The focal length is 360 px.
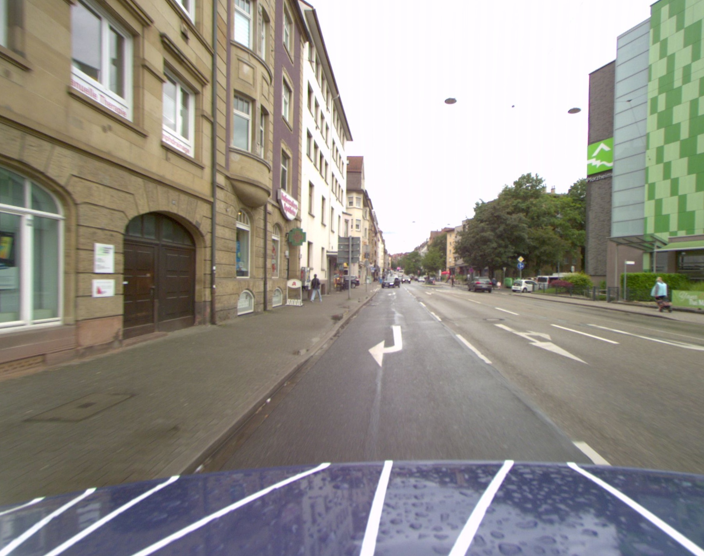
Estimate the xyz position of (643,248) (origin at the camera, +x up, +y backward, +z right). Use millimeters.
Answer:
(2233, -24770, 22209)

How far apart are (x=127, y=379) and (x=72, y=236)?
2.45m

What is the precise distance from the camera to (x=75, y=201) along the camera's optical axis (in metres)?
6.26

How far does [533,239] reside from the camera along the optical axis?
2096 inches

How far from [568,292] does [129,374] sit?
3384cm

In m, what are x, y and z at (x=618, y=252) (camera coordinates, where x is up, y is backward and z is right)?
(1.86, -24.17, 19.69)

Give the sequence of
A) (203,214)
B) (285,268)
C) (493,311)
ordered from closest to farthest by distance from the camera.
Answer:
(203,214) < (493,311) < (285,268)

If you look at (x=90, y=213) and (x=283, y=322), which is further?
(x=283, y=322)

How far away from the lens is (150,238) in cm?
852

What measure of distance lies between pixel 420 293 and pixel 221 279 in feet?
78.8

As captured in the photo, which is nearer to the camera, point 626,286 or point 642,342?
point 642,342

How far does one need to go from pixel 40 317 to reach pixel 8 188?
1.99m

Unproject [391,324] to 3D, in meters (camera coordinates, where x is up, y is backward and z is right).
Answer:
(-1.60, -12.05, 1.42)

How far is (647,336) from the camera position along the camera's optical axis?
8.89 m

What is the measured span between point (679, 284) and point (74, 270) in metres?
28.8

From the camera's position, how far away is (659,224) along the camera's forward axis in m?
24.4

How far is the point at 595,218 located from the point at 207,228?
34.4 meters

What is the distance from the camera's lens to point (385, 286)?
47.0 meters

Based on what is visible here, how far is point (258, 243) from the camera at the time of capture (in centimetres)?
1382

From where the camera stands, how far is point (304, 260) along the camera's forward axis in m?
20.5

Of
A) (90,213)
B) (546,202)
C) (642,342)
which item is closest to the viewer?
(90,213)

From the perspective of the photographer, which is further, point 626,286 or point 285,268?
point 626,286

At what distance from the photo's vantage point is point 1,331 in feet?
18.2
